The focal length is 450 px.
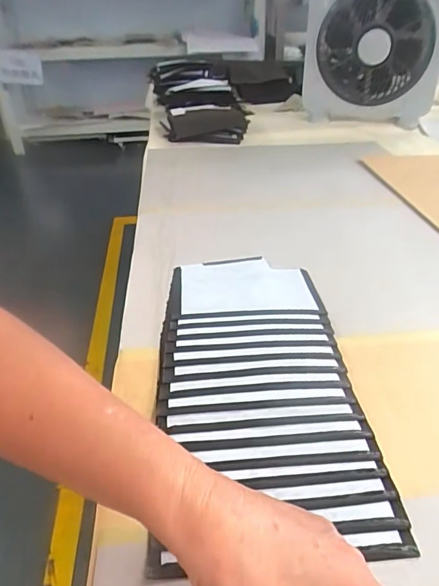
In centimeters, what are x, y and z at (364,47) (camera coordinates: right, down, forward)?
(32.8, -55.3, 101.6)

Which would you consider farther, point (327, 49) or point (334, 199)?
point (327, 49)

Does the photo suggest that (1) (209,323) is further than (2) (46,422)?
Yes

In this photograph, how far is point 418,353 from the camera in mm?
456

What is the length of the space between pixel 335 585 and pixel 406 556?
4.46 inches

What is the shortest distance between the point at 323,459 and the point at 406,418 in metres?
0.098

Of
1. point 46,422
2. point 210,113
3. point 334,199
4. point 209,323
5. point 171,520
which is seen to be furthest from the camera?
point 210,113

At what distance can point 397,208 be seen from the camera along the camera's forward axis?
684 millimetres

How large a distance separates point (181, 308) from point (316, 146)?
2.117ft

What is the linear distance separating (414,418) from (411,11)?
0.901 meters

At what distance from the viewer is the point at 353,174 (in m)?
0.755

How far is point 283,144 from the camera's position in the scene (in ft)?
3.412

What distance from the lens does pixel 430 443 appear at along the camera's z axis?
373 mm

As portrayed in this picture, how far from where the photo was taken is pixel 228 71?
1.521 m

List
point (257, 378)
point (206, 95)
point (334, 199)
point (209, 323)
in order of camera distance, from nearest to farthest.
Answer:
point (257, 378) → point (209, 323) → point (334, 199) → point (206, 95)

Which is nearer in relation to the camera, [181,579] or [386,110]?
[181,579]

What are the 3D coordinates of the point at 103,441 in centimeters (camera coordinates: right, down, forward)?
(-5.6, 7.2, 22.0)

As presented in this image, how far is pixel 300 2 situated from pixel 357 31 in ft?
4.453

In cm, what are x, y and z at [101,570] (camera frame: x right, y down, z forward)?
(-7.3, 17.2, 28.4)

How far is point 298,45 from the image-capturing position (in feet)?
8.420

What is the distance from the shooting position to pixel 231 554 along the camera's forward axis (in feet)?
0.648

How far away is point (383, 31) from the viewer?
0.973 m

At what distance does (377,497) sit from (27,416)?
9.51 inches
